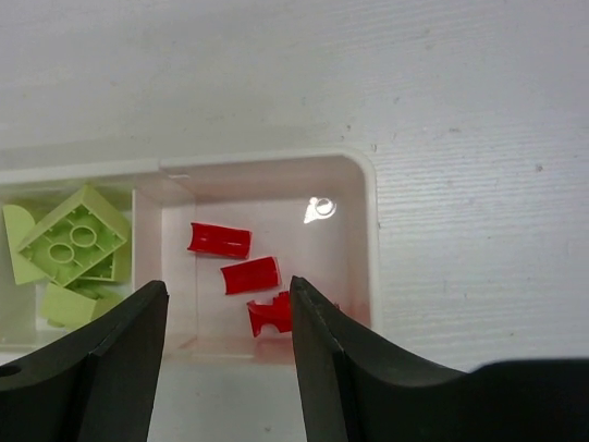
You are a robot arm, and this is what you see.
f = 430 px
How far should the end effector advance along its axis to be level with the tray near (370,242) (inches)?
around 1.2 in
Is the tray near (370,242) leftwards compared to the claw? Return a boolean.
false
